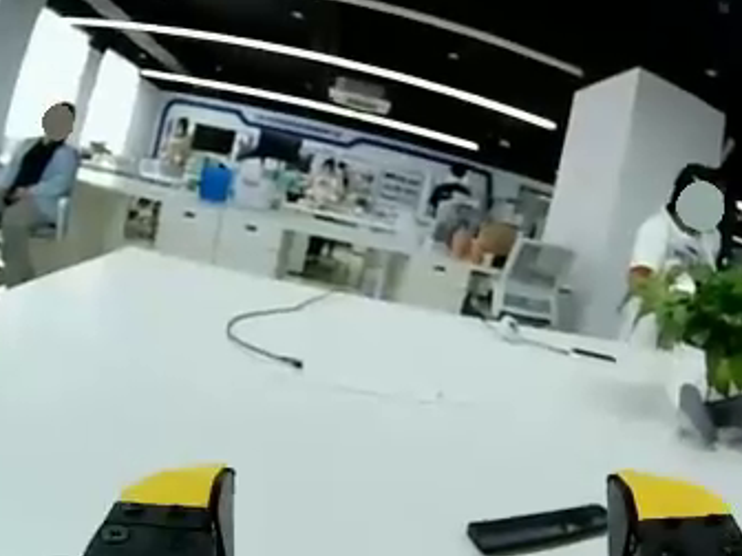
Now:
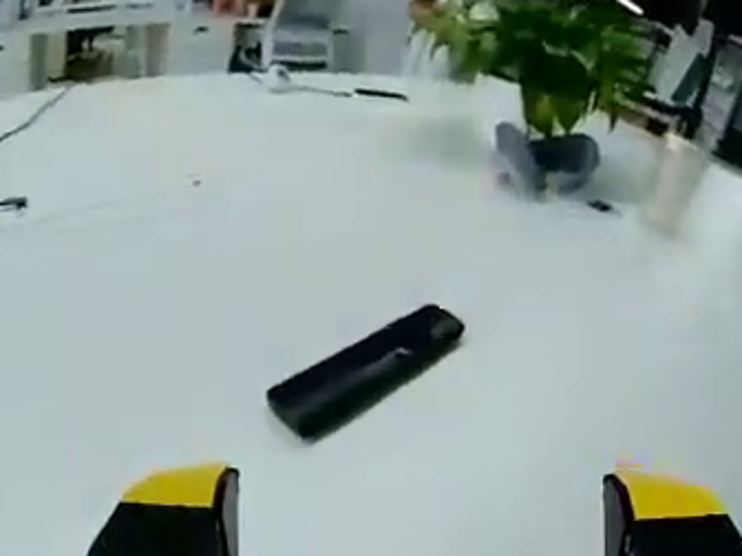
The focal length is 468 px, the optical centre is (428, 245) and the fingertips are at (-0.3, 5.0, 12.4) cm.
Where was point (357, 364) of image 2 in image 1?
[536, 524]
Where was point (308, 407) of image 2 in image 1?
[494, 540]
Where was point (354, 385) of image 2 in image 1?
[531, 536]
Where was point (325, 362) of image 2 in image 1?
[514, 518]
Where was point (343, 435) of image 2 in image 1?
out of view
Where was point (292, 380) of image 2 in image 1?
[489, 522]
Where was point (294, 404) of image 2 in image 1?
[485, 535]
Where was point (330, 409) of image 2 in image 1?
[510, 544]
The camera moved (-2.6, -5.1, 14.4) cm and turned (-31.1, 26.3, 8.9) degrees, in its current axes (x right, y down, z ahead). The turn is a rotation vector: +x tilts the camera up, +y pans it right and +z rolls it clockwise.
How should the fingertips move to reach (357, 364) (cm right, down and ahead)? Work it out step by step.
Match in image 1: (536, 524)
Lens distortion: too large to triangulate
Depth ≈ 28.4 cm
Right of the camera ≈ -4.5 cm
Down from the camera ≈ 7.5 cm
Offset = (right, down, depth) − fingertips = (-4.5, 7.5, 28.4) − (-0.3, 5.0, 12.4) = (-4.2, 2.5, 16.0) cm
Between the fingers? no
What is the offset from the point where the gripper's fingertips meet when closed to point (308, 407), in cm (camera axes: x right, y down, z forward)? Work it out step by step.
Match in image 1: (494, 540)
Lens distortion: too large to triangulate
Depth ≈ 24.4 cm
Right of the camera ≈ -6.8 cm
Down from the camera ≈ 9.1 cm
Offset = (right, down, depth) − fingertips = (-6.8, 9.1, 24.4) − (-0.3, 5.0, 12.4) = (-6.5, 4.1, 12.0) cm
Between the fingers? no
